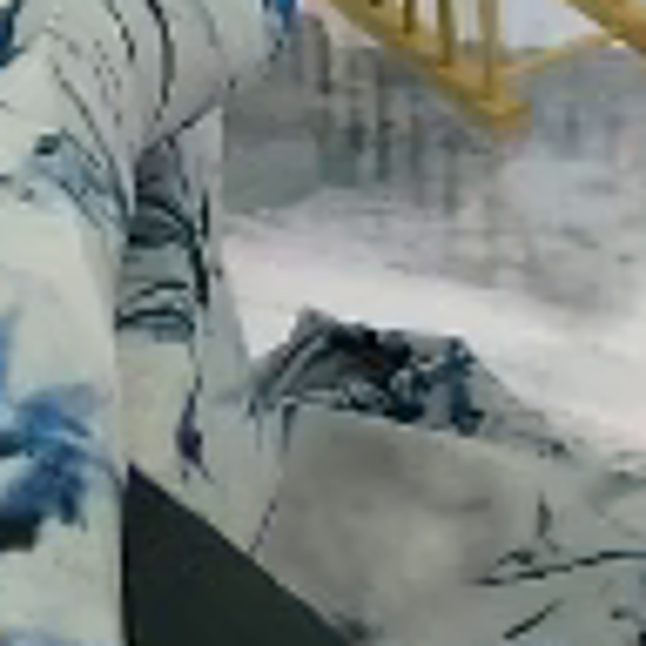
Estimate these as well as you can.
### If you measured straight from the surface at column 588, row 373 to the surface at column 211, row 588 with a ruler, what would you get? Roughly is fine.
0.56 metres

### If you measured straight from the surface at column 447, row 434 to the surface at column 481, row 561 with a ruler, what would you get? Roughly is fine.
0.06 metres

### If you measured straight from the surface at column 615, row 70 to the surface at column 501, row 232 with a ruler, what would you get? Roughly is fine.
0.15 metres

